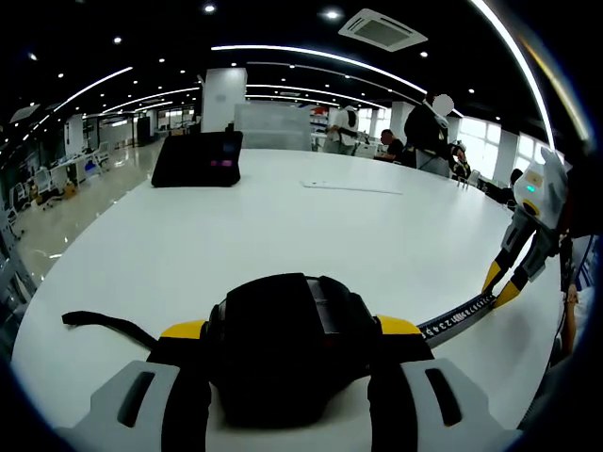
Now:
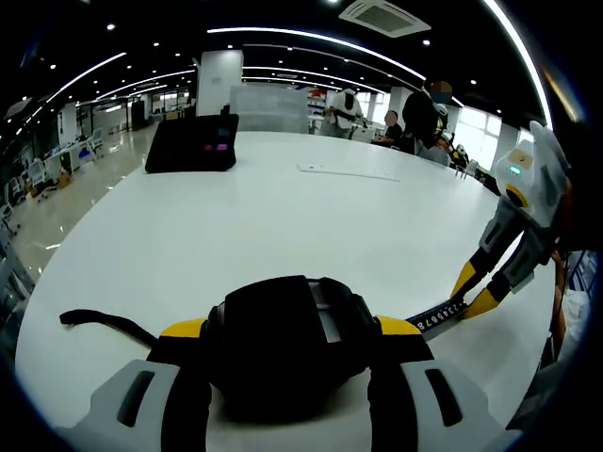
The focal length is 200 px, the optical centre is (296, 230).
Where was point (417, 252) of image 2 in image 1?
[422, 261]
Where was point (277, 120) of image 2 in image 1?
[281, 137]
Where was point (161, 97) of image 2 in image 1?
[167, 114]
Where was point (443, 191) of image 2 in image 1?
[446, 202]
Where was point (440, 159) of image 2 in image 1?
[442, 172]
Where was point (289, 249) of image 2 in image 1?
[294, 259]
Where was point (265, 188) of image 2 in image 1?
[269, 203]
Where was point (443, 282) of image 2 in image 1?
[449, 289]
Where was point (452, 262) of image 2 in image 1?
[458, 269]
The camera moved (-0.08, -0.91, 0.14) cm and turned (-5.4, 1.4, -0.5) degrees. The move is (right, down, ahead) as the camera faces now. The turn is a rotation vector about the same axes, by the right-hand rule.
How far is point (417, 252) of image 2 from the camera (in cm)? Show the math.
Match in image 1: (422, 261)
Lens distortion: too large to triangulate
Estimated depth ≈ 24.7 cm
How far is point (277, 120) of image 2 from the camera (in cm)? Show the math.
Match in image 1: (281, 137)
Lens distortion: too large to triangulate
Estimated depth ≈ 101.0 cm
